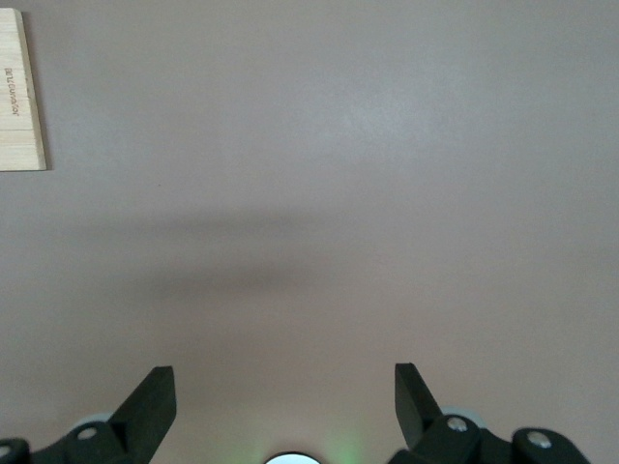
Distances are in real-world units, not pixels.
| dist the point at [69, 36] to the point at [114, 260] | 36.2 cm |
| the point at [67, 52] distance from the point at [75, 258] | 33.4 cm |
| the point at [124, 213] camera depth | 62.8 cm |
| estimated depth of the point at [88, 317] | 66.4 cm |
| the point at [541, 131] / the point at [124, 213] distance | 69.4 cm |
